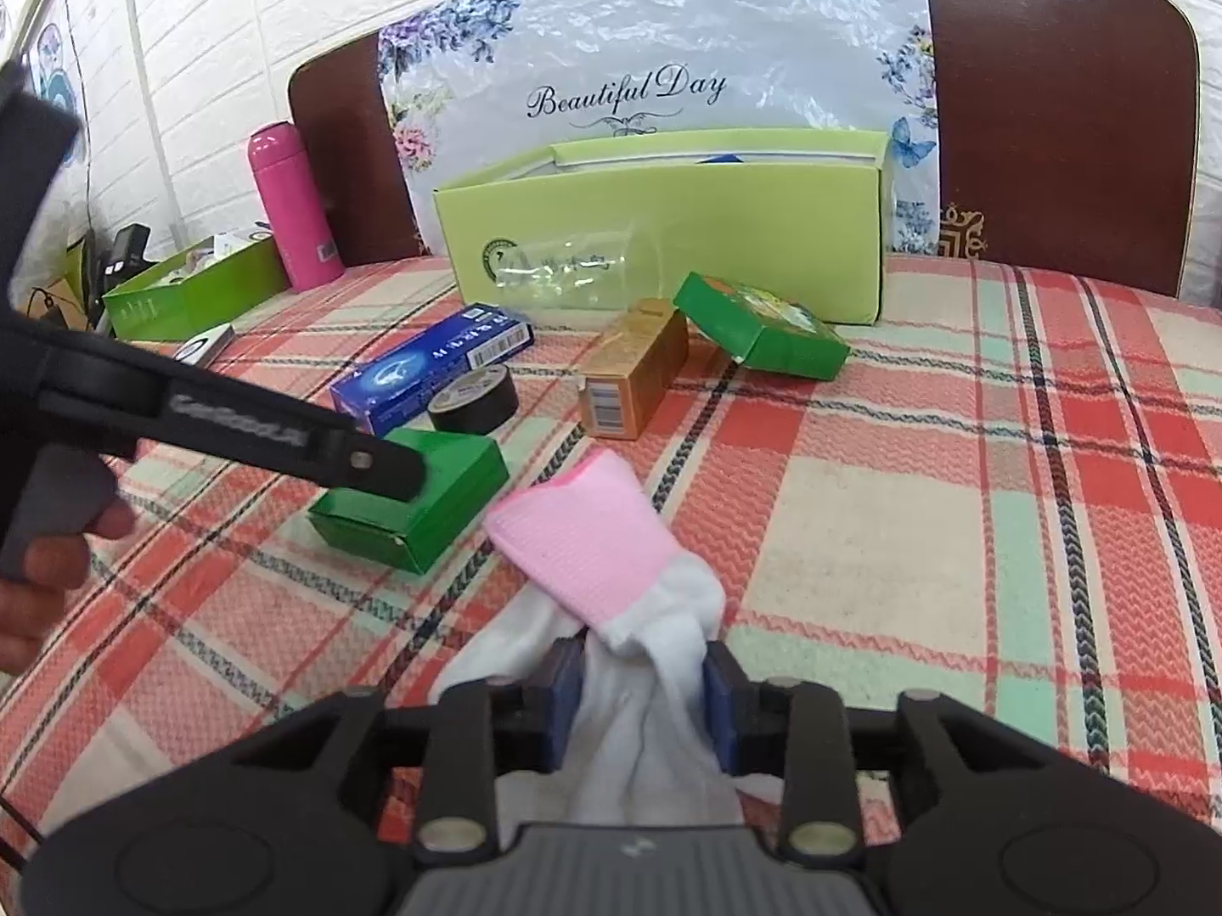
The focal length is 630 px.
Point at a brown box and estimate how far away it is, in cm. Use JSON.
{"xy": [627, 373], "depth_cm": 24.9}
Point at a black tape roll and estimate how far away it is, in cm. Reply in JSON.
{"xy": [481, 401], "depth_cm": 28.0}
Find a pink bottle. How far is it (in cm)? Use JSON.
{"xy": [278, 160], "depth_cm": 51.0}
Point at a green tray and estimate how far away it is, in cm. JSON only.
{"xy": [146, 309], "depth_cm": 55.3}
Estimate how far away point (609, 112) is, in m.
0.439
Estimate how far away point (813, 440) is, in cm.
25.0
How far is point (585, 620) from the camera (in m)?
0.150
